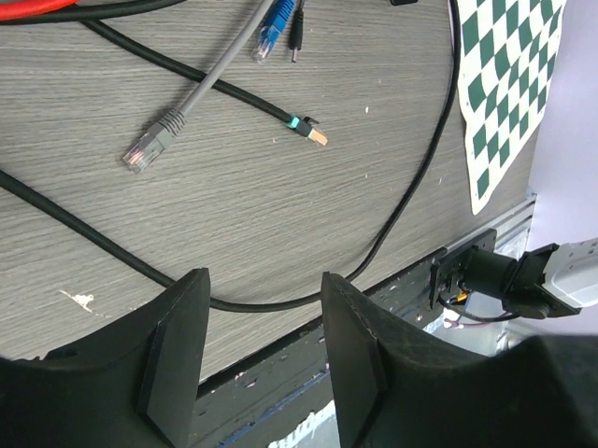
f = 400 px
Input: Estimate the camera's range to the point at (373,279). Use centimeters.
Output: Depth: 45.4 centimeters.
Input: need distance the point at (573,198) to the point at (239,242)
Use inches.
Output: My estimate is 29.2 inches.
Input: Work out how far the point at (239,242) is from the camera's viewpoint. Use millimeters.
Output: 300 millimeters, roughly.
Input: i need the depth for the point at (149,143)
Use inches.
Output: Looks like 8.7 inches.
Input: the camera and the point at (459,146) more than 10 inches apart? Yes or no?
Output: yes
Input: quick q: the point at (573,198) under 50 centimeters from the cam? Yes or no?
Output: no
